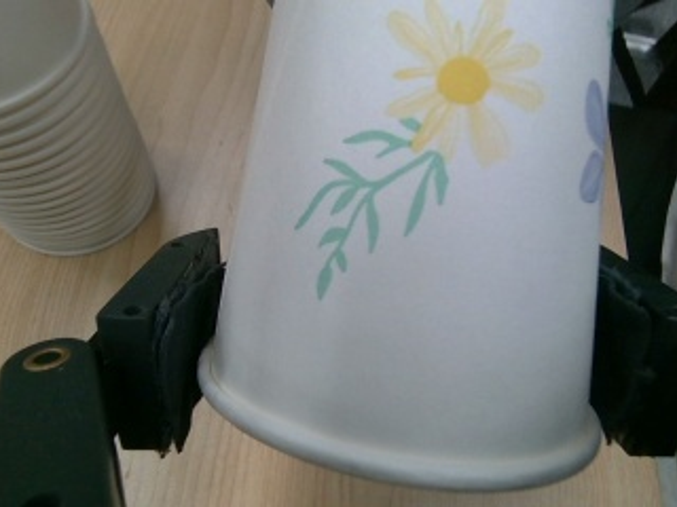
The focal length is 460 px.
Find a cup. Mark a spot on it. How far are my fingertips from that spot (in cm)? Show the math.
Where the fingertips would meet: at (371, 262), depth ~ 11.2 cm
Cup: at (411, 243), depth ~ 6.3 cm
Forward = object depth - fingertip depth = 6.3 - 11.2 = -4.9 cm
Right of the fingertips ~ 0.1 cm
Down from the fingertips ~ -0.3 cm
Total distance = sqrt(forward**2 + right**2 + down**2) = sqrt((-4.9)**2 + 0.1**2 + (-0.3)**2) = 4.9 cm
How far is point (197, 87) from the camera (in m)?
0.25
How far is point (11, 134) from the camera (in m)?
0.14
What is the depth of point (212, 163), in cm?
23.5
